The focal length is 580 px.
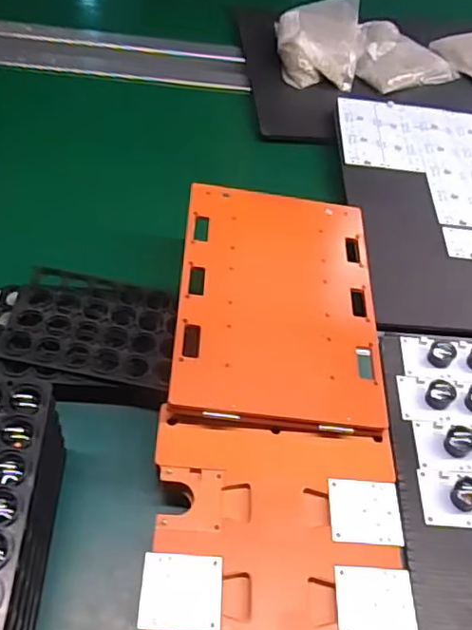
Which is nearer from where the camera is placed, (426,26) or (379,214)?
(379,214)

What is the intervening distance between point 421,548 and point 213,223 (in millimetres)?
307

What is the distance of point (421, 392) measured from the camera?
48.9cm

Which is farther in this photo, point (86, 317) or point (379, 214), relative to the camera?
point (379, 214)

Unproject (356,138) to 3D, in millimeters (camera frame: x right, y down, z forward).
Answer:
(142, -208, 711)

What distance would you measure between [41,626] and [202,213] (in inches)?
13.50

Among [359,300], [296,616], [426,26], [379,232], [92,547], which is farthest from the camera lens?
[426,26]

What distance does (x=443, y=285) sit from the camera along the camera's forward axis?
0.573m

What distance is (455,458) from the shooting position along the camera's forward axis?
1.485ft

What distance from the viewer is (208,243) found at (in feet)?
1.643

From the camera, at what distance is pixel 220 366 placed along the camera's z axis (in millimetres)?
427

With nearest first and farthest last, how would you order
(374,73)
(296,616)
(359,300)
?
(296,616) → (359,300) → (374,73)

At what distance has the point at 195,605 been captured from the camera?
335 millimetres

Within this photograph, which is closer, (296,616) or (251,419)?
(296,616)

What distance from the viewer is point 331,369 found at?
44.4 cm

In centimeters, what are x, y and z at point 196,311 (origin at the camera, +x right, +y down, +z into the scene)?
(-3.1, -0.3, 45.4)

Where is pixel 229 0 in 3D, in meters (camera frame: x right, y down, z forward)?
(-0.017, -0.757, 1.467)

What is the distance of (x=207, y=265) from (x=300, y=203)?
123 millimetres

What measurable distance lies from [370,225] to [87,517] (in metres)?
0.408

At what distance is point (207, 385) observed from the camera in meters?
0.415

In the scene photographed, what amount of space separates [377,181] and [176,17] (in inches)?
41.28

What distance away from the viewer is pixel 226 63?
86.0 cm

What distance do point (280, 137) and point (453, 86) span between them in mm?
285
